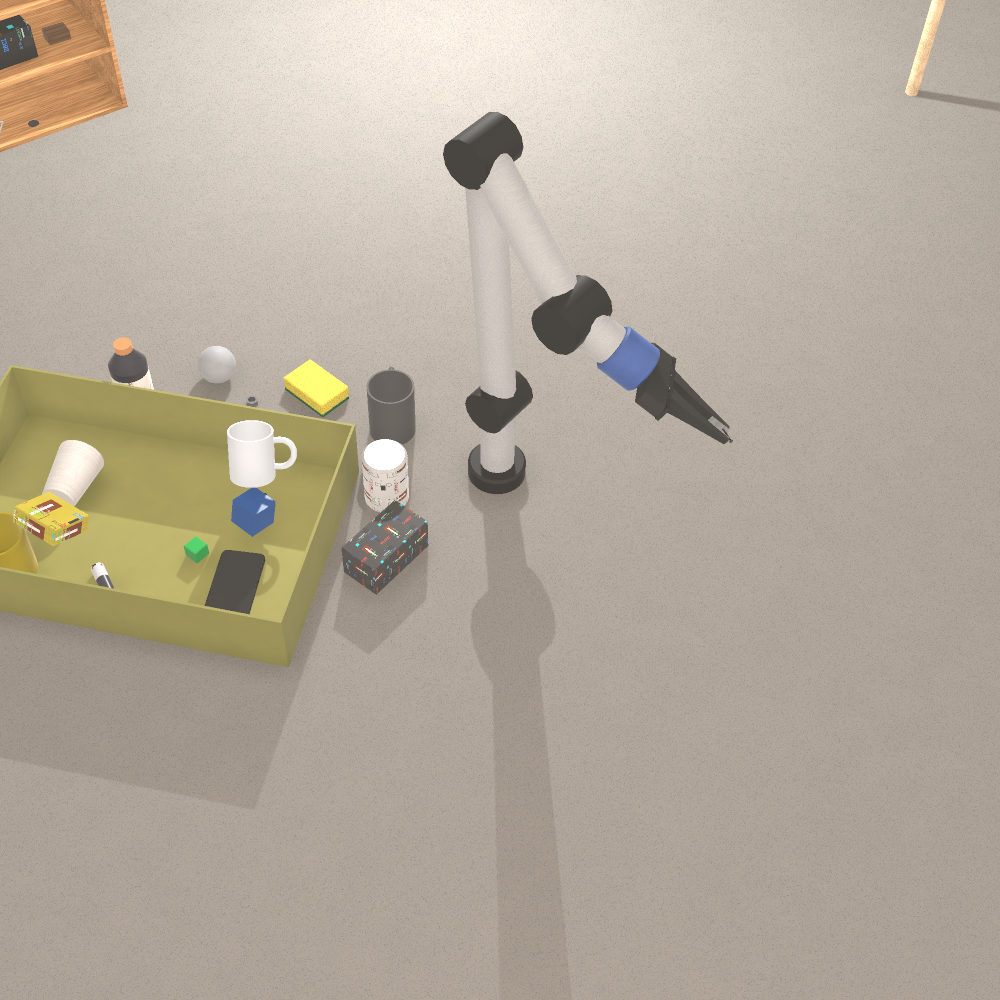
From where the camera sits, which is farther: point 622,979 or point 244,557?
point 244,557

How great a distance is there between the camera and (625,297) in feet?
8.652

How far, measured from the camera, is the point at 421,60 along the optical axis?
10.228ft

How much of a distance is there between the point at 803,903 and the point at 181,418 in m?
1.258

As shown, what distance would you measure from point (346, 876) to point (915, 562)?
1048 millimetres

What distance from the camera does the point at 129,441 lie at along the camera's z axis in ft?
7.781

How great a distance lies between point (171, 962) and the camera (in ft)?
5.928

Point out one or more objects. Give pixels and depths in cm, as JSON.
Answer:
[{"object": "phone", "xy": [236, 581], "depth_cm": 218.1}, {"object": "cup", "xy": [73, 470], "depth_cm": 224.0}]

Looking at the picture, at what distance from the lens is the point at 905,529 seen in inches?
90.37

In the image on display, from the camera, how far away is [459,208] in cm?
279.2

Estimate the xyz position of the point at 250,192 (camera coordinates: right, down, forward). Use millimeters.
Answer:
(-509, -627, 2808)

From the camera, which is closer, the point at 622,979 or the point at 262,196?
the point at 622,979

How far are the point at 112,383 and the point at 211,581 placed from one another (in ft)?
1.278

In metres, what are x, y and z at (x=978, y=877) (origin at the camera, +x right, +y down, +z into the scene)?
(0.664, 0.524, 1.909)

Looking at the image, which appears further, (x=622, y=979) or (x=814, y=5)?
(x=814, y=5)

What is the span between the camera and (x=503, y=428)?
2221 mm

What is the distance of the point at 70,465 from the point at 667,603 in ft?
3.257

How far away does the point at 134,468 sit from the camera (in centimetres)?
233.4
